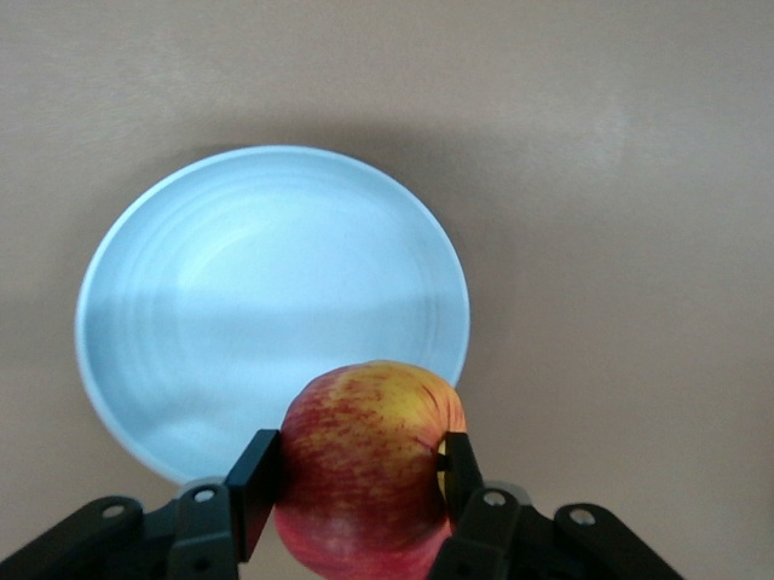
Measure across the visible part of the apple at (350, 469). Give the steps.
Physical size ≈ 4.8 cm
Edges: (283, 464), (437, 476)
Apparent size = √((437 - 283)² + (476 - 464)²) = 154 px
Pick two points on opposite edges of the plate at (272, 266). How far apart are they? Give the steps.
Physical size ≈ 19.1 cm
Edges: (80, 369), (440, 228)
Apparent size = √((440 - 80)² + (369 - 228)²) = 387 px
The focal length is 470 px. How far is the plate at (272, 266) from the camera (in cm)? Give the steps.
Depth = focal length · physical size / apparent size = 470 · 19.1 / 387 = 23.2 cm
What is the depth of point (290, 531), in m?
0.141
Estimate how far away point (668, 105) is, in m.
0.285
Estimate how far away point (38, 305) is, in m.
0.238
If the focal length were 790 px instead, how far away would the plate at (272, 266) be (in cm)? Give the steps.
Depth = focal length · physical size / apparent size = 790 · 19.1 / 387 = 39.0 cm
